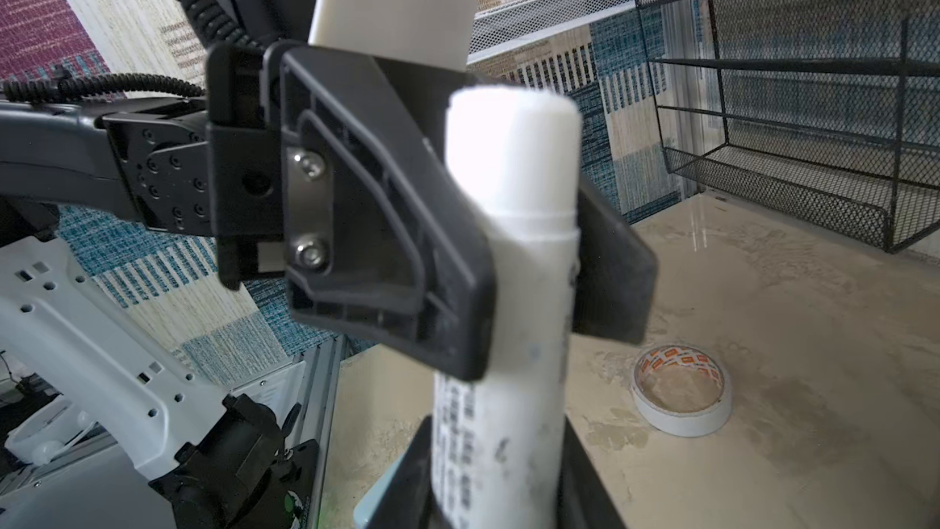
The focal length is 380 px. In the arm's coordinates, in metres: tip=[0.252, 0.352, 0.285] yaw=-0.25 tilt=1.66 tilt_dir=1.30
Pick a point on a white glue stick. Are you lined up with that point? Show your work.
White glue stick: pixel (513, 128)
Where the gripper would land, going straight down: (489, 438)
Error right in the image ≈ 0.022 m
Error up in the image ≈ -0.013 m (measured parallel to the ground, though from here the point appears above the landing spot)
Image right, in the arm's axes = (cos(yaw), sin(yaw)) = (cos(-0.25), sin(-0.25)) = (0.969, -0.247)
Image up, in the arm's axes = (-sin(yaw), cos(yaw)) = (0.247, 0.969)
Move = error right * image right + error up * image up = 0.022 * (0.969, -0.247) + (-0.013) * (0.247, 0.969) = (0.018, -0.018) m
New position = tip + move = (0.252, 0.352) + (0.018, -0.018) = (0.270, 0.334) m
Distance to move = sqrt(0.018^2 + (-0.018)^2) = 0.025 m
Lined up (within 0.02 m)? 0.025 >= 0.02, so no
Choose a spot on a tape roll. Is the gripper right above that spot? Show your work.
Tape roll: pixel (687, 424)
Where the gripper would land, going straight down: (489, 438)
Error right in the image ≈ 0.116 m
Error up in the image ≈ 0.187 m
Image right, in the arm's axes = (cos(yaw), sin(yaw)) = (cos(-0.25), sin(-0.25)) = (0.969, -0.247)
Image up, in the arm's axes = (-sin(yaw), cos(yaw)) = (0.247, 0.969)
Move = error right * image right + error up * image up = 0.116 * (0.969, -0.247) + 0.187 * (0.247, 0.969) = (0.159, 0.153) m
New position = tip + move = (0.252, 0.352) + (0.159, 0.153) = (0.411, 0.505) m
Distance to move = sqrt(0.159^2 + 0.153^2) = 0.221 m
Lined up (within 0.02 m)? 0.221 >= 0.02, so no
